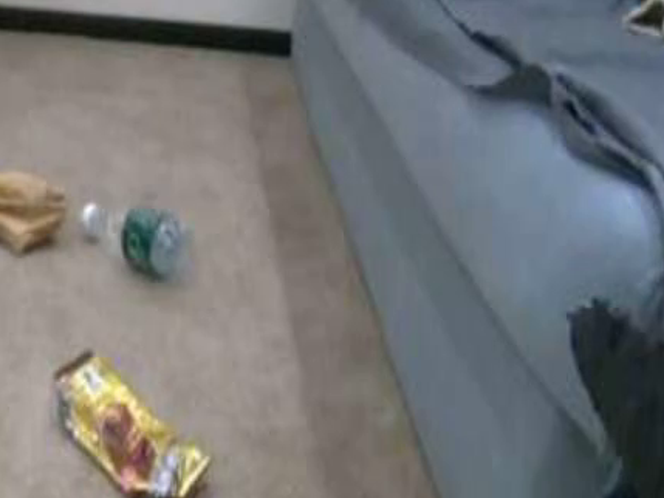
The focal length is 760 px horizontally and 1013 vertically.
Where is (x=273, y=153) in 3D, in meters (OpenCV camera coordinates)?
(-0.113, -0.131, 1.414)

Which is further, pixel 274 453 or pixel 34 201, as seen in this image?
pixel 34 201

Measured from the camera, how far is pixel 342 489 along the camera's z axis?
747 millimetres

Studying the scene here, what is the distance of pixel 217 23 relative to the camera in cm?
189.6

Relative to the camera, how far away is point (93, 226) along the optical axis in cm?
103.3

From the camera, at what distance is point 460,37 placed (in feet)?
2.483

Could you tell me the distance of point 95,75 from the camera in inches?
63.48

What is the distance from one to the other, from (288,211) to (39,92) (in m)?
0.614

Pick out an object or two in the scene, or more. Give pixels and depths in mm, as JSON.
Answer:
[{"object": "gold wrapper", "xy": [129, 433], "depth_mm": 720}]

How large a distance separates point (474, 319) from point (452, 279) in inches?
2.15

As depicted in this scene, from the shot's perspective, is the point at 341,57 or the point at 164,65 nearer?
the point at 341,57

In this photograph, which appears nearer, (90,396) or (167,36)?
(90,396)

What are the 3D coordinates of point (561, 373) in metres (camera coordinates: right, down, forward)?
(0.146, 0.062, 0.520)

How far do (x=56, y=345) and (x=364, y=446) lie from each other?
1.180 feet

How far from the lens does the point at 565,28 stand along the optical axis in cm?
83.4

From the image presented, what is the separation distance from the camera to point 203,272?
3.369 ft

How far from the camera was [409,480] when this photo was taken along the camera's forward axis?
775 mm

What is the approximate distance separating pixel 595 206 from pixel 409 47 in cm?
38.2
